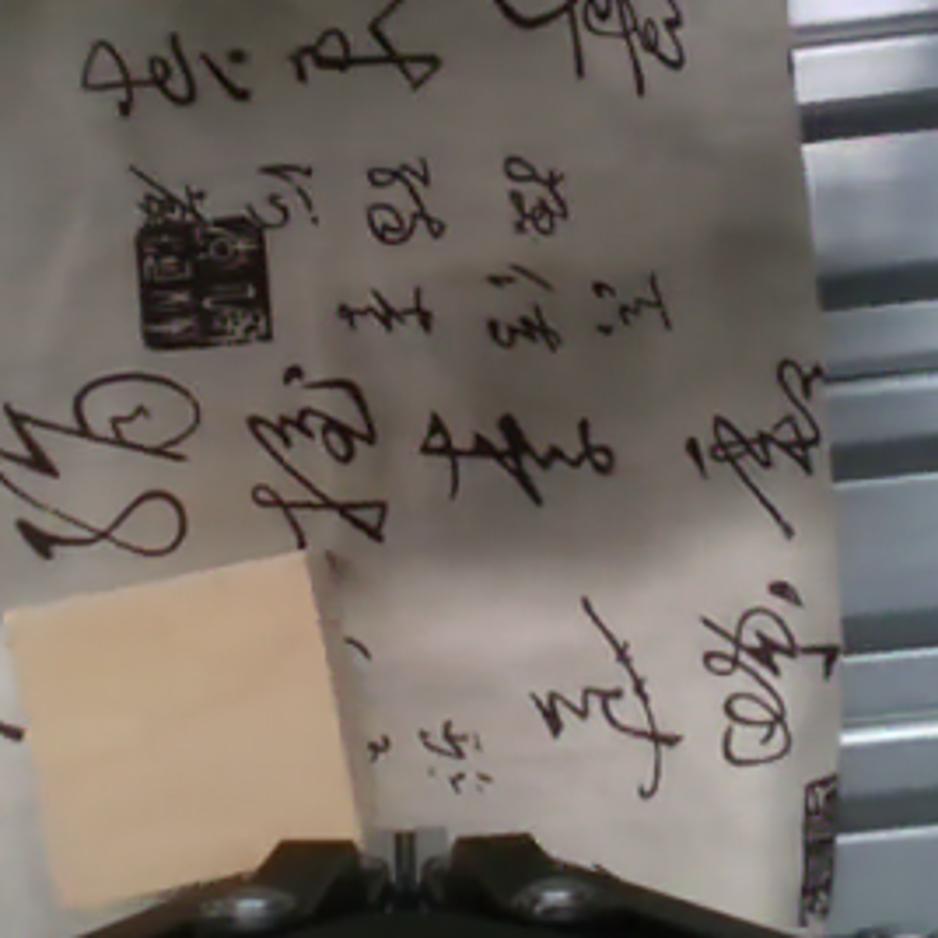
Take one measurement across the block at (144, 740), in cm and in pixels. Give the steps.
Physical size ≈ 6.0 cm
Opposite edges: (33, 762), (336, 704)
Size in pixels = sqrt((336 - 33)^2 + (762 - 704)^2) = 309 px
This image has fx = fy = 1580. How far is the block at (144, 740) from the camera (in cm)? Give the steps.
Depth = focal length * physical size / size in pixels = 1580 * 6.0 / 309 = 30.7 cm
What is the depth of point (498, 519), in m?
0.369
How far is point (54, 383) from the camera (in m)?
0.370
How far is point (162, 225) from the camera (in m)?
0.372
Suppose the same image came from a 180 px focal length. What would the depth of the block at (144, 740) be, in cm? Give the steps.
Depth = focal length * physical size / size in pixels = 180 * 6.0 / 309 = 3.5 cm
